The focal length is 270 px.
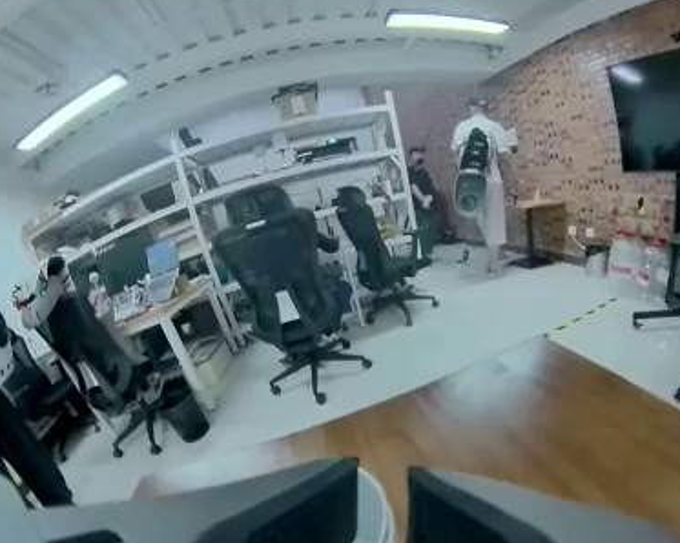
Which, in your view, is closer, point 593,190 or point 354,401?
point 354,401

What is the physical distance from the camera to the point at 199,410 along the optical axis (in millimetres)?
1471

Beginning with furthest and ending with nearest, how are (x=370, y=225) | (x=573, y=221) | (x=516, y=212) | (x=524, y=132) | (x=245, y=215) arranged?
(x=516, y=212)
(x=524, y=132)
(x=573, y=221)
(x=370, y=225)
(x=245, y=215)

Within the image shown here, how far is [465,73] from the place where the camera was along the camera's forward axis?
304.7cm

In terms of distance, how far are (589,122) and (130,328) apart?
13.385 ft

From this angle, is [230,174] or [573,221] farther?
[230,174]

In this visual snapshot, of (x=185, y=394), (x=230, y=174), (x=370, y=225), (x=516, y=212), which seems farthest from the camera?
(x=230, y=174)

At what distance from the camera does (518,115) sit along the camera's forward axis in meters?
2.809

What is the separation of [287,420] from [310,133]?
2646 mm

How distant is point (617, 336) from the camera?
1.143 m

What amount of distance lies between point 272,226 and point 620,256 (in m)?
2.514

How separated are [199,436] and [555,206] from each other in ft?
12.877

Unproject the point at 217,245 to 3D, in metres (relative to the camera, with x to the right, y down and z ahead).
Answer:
(-0.588, -0.137, 1.321)

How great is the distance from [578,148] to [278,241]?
300.2 centimetres

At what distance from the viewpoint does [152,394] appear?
1.777 metres

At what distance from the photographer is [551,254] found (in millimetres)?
2733

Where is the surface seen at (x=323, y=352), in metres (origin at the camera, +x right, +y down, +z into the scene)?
(-0.118, 0.536, 1.786)

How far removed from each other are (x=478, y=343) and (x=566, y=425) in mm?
1565

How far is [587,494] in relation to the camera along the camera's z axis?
11.4cm

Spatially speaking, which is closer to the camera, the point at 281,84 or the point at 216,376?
the point at 216,376

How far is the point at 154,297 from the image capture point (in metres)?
1.749

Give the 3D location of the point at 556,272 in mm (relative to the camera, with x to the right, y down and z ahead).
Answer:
(2210, -70, 2326)

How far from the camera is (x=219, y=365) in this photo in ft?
7.056
